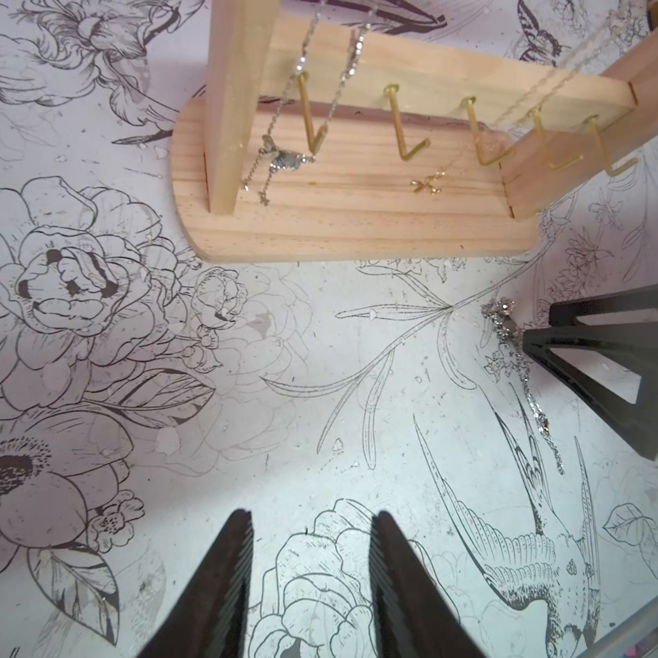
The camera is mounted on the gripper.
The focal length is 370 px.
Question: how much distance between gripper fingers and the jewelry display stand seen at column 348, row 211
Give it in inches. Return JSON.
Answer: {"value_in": 6.9}

